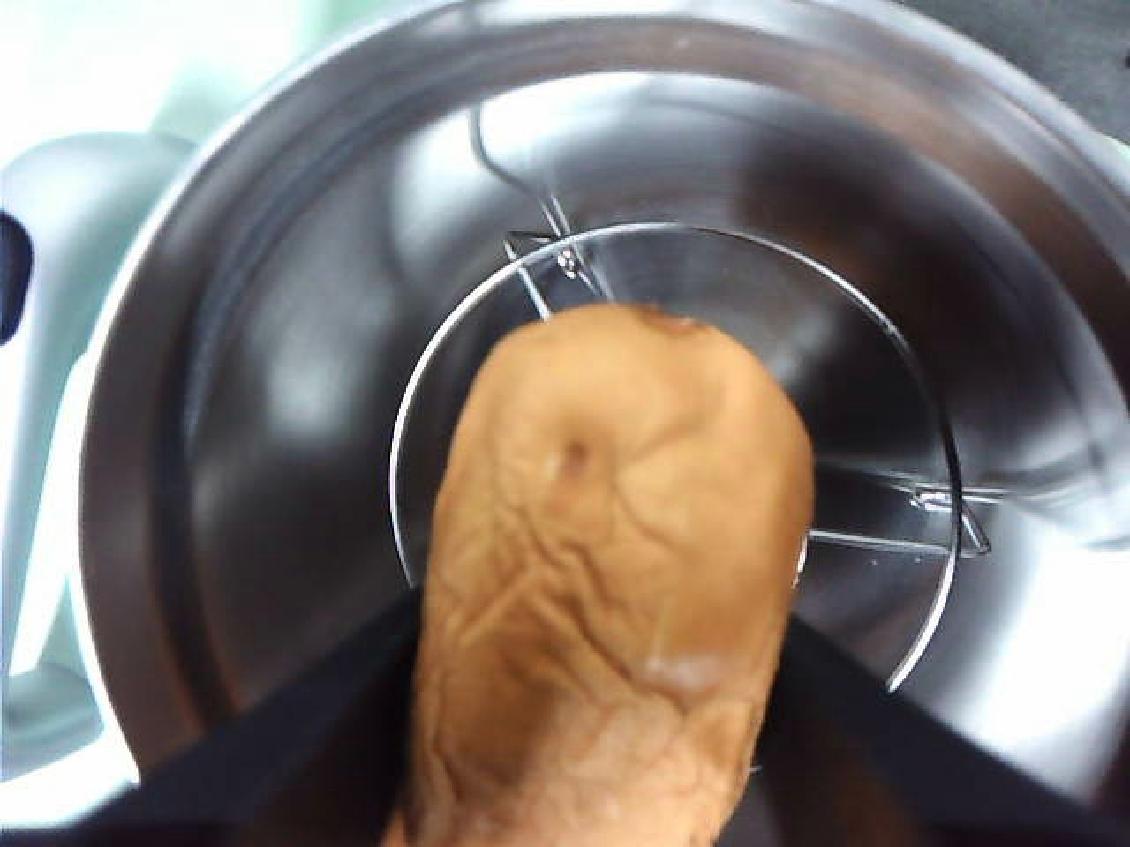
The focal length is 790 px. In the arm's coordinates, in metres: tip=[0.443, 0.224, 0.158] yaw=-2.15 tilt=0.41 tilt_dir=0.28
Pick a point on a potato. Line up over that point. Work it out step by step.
Potato: at (610, 581)
Spot straight below the gripper: (585, 612)
Offset right in the image ≈ 0.015 m
Offset up in the image ≈ 0.018 m
Image right, in the arm's axes = (cos(yaw), sin(yaw)) = (cos(-2.15), sin(-2.15)) = (-0.547, -0.837)
Image up, in the arm's axes = (-sin(yaw), cos(yaw)) = (0.837, -0.547)
Move = offset right × image right + offset up × image up = 0.015 × (-0.547, -0.837) + 0.018 × (0.837, -0.547) = (0.007, -0.022) m
Target = tip + move = (0.443, 0.224) + (0.007, -0.022) = (0.450, 0.202) m
Distance to move = √(0.007² + (-0.022)²) = 0.023 m
Lined up before the move (within 0.02 m)? 0.023 ≥ 0.02, so no
